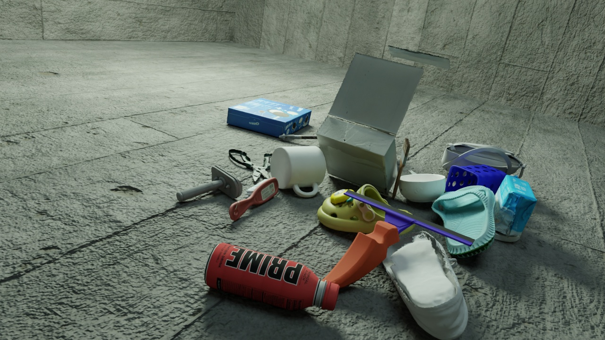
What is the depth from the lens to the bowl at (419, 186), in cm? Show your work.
Edges: (398, 187), (445, 187)
Real size parallel to the image plane ≈ 10.6 cm
Apparent size = 445 - 398 = 47 px
Focal length ≈ 430 px
Distance from the camera = focal length * real size / apparent size = 430 * 10.6 / 47 = 97.0 cm
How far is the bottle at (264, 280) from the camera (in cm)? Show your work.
Edges: (206, 261), (337, 299)
Real size parallel to the image plane ≈ 18.3 cm
Apparent size = sqrt((337 - 206)^2 + (299 - 261)^2) = 136 px
Distance from the camera = focal length * real size / apparent size = 430 * 18.3 / 136 = 57.9 cm
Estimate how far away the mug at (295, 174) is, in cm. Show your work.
Edges: (270, 171), (326, 171)
Real size parallel to the image plane ≈ 12.3 cm
Apparent size = 326 - 270 = 56 px
Distance from the camera = focal length * real size / apparent size = 430 * 12.3 / 56 = 94.4 cm
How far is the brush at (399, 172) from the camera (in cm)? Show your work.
Edges: (408, 139), (392, 199)
Real size parallel to the image plane ≈ 13.7 cm
Apparent size = sqrt((408 - 392)^2 + (199 - 139)^2) = 62 px
Distance from the camera = focal length * real size / apparent size = 430 * 13.7 / 62 = 95.0 cm
